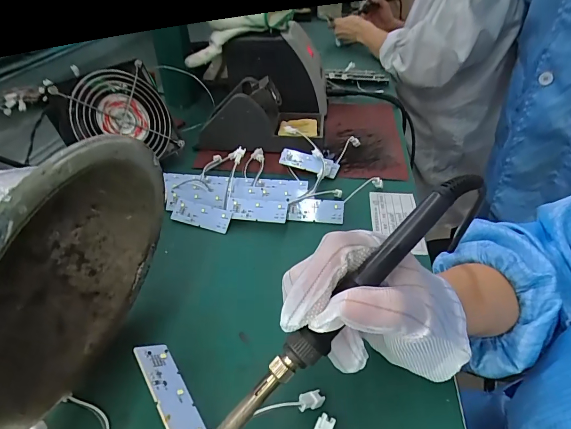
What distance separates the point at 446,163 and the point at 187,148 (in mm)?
766

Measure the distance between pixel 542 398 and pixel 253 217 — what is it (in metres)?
0.274

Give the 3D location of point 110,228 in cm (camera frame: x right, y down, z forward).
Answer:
(-13.3, 1.1, 27.6)

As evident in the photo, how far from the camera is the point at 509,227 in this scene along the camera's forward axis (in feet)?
1.022

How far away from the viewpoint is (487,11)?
2.455 feet

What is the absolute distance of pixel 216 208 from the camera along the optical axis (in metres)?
0.391

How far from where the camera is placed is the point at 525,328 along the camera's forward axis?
0.267m

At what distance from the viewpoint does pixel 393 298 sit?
0.591 feet

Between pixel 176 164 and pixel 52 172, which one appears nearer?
pixel 52 172

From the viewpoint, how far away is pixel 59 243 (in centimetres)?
27.1

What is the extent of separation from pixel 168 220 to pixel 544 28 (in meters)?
0.693

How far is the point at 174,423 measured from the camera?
0.195 meters

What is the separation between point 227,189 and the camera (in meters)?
0.415

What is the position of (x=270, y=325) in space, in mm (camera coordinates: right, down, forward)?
(-12, 89, 289)

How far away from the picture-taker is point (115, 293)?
11.20 inches

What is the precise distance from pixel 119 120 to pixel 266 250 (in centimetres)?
24.2

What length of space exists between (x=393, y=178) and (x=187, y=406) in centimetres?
34.6

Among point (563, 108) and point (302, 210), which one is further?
point (563, 108)

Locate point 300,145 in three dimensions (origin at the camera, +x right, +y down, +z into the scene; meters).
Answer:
(0.020, -0.093, 0.492)

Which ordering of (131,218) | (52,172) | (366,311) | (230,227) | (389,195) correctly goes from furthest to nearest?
(389,195) > (230,227) > (131,218) > (366,311) > (52,172)

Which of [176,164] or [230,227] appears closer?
[230,227]

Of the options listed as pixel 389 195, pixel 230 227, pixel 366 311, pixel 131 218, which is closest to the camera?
pixel 366 311

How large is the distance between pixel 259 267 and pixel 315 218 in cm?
8.7
